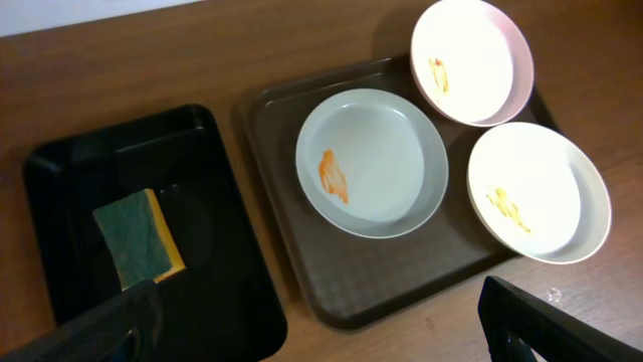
Report the depth value at point (119, 77). (in inches)
Answer:
15
Which of point (386, 317) and point (443, 115) is the camera farther from?
Answer:
point (443, 115)
Please compute the straight-line distance between point (507, 317) and point (119, 77). (in inches)
Answer:
18
